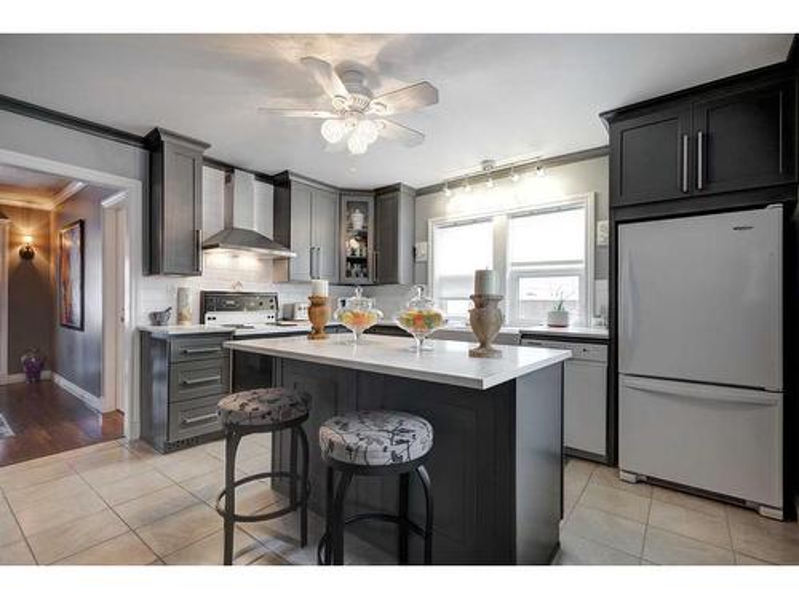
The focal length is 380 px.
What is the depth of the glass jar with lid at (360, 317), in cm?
199.5
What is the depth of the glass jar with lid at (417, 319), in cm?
172.9
